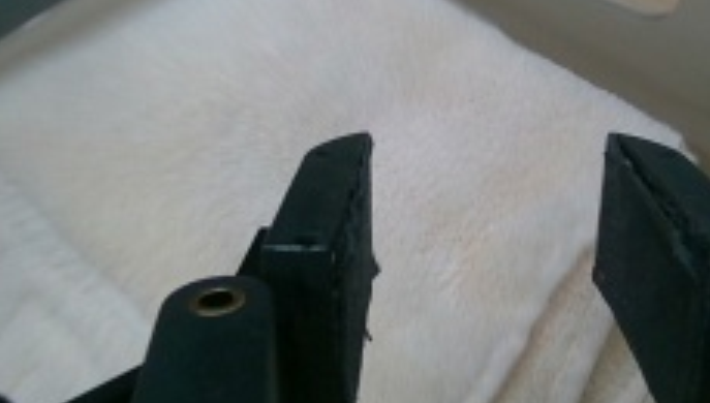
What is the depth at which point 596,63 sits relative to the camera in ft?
0.68

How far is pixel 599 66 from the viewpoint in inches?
8.18

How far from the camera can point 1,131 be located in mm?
188

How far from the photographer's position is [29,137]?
188 mm

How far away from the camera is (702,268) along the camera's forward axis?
0.07 m

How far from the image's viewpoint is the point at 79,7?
0.20 metres

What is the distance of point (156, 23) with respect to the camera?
20.9cm

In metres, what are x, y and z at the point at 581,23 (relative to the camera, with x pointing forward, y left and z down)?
(0.203, -0.072, -0.056)

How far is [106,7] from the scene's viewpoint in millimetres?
204

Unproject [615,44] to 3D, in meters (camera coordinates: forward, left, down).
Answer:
(0.198, -0.081, -0.048)

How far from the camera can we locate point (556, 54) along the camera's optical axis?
0.714ft
